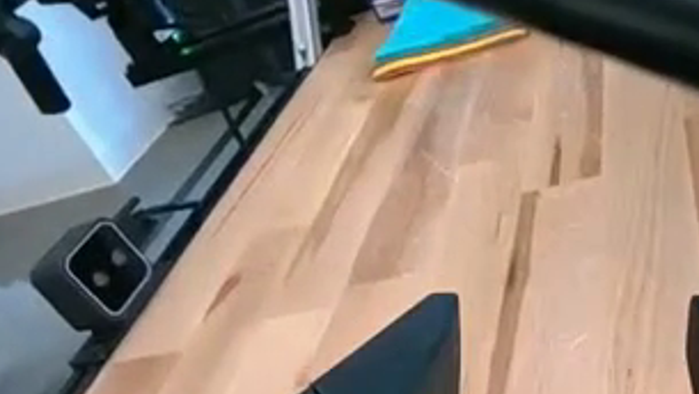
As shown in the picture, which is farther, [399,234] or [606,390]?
[399,234]

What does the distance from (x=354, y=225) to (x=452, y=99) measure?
0.131 meters

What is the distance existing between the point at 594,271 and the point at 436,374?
0.241m

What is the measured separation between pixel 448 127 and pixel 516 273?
170 millimetres

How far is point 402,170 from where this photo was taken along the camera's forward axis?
1.513 feet

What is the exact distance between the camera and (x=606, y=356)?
0.265 metres

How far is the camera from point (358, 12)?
78.4 centimetres

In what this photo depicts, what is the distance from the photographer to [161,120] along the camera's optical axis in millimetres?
3412

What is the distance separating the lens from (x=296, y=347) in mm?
367

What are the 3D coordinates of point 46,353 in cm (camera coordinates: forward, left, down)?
(46.5, 16.8, 8.9)

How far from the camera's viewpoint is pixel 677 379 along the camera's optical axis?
0.793ft

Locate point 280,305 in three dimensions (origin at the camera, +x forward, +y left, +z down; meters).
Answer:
(0.401, 0.033, 0.057)

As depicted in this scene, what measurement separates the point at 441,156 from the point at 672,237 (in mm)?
179

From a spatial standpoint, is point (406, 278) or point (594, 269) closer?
point (594, 269)

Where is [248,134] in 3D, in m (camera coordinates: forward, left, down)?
(0.633, 0.078, -0.051)

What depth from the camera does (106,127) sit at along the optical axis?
3127mm

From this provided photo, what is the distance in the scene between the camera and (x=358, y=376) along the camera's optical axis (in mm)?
78

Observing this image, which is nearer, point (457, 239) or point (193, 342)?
point (457, 239)

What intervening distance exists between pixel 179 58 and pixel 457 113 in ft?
1.684

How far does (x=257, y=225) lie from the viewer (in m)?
0.492

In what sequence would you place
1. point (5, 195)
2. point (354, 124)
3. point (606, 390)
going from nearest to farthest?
point (606, 390) < point (354, 124) < point (5, 195)

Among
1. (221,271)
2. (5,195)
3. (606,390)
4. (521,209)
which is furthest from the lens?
(5,195)
